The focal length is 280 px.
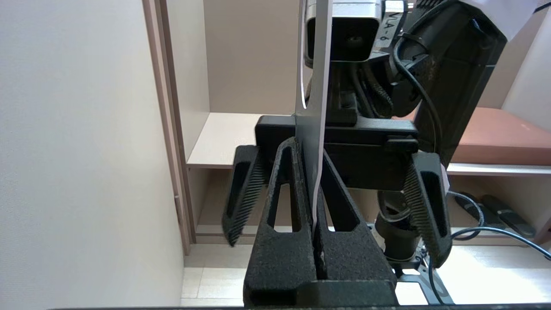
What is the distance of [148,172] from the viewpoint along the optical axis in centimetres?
68.0

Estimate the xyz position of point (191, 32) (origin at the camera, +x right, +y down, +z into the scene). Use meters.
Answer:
(-0.283, -0.436, 0.960)

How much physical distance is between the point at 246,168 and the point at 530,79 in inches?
64.62

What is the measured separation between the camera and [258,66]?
123.6 cm

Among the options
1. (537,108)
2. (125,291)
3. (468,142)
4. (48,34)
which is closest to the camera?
(48,34)

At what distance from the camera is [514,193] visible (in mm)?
1308

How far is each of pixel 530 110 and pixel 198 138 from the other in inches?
58.40

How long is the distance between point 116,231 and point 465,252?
1.433m

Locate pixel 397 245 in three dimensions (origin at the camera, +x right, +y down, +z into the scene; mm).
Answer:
(222, 154, 505)

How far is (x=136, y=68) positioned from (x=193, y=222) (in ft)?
2.231

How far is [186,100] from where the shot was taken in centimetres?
92.9

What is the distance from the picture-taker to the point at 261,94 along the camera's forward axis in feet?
4.291

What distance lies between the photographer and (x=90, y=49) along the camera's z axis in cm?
42.4

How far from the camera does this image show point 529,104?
1.276m

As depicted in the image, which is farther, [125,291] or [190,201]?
[190,201]

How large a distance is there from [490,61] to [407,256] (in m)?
0.342

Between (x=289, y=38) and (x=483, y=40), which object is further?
(x=289, y=38)

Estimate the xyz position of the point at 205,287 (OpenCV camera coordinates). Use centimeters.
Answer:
(-26.3, 48.6, 106.5)

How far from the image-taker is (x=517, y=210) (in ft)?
4.248

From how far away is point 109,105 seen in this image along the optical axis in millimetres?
480

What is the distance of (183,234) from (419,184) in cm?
103.6

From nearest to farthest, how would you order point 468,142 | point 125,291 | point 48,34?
1. point 48,34
2. point 125,291
3. point 468,142

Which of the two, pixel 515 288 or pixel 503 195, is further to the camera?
pixel 503 195
